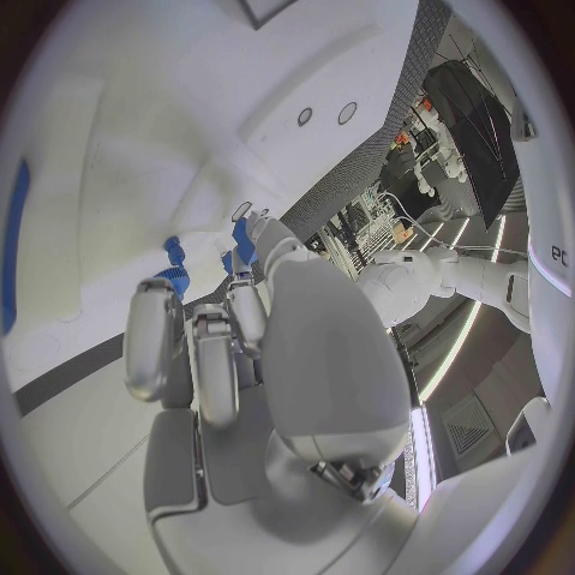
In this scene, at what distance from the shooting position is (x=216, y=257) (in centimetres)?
20.1

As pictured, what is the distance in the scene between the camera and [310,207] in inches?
12.19

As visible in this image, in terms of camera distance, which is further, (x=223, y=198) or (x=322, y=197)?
(x=322, y=197)

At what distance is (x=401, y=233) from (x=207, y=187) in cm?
425.2

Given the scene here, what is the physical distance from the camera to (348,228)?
71.5cm

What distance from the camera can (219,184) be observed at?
0.100m

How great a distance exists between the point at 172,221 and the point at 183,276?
0.234 ft

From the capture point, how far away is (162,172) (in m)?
0.063

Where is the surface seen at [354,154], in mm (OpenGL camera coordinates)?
(112, 176, -223)

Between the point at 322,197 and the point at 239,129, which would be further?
the point at 322,197

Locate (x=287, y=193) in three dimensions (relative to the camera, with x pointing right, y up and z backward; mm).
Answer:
(0, 88, -181)

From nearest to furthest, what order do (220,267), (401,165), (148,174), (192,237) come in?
(148,174) → (192,237) → (220,267) → (401,165)

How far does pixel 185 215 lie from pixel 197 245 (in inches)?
1.87

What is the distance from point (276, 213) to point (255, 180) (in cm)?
8.5

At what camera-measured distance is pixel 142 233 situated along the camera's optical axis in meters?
0.080

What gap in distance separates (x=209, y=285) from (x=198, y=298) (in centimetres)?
6.8

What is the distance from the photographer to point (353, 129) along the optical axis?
0.135 m

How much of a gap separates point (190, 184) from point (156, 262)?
2.80 inches

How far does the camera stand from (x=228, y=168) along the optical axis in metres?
0.095

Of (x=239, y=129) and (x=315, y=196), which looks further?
(x=315, y=196)

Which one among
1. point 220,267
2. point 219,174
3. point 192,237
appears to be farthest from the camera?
point 220,267

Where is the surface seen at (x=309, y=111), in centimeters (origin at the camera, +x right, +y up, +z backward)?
(1.6, 9.8, -8.8)

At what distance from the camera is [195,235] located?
13.0cm
